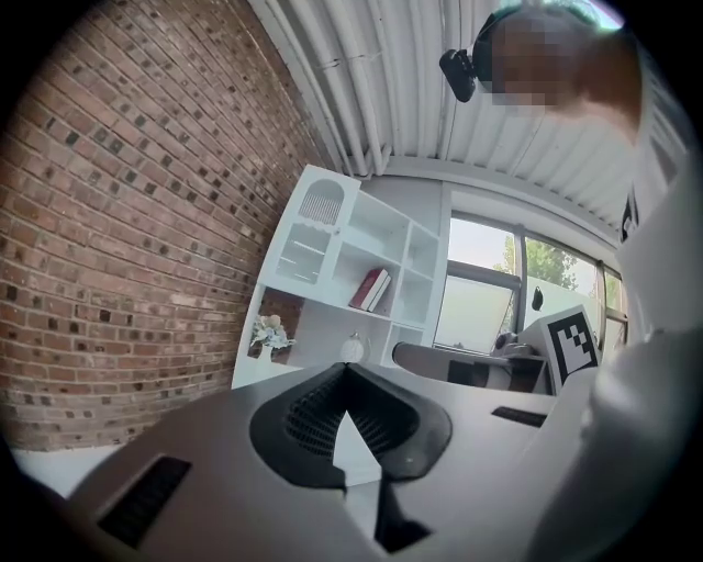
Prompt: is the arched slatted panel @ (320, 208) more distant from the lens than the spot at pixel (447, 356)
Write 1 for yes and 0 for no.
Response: 1

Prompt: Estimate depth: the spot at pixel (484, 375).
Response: 10.3 cm.

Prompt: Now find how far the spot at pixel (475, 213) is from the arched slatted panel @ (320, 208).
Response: 179.0 cm.

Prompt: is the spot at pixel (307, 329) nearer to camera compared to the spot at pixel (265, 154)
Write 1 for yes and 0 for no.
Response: 0

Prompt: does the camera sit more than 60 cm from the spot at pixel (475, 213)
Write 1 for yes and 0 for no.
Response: 1

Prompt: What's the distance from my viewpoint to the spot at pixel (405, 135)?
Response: 125.0 cm.

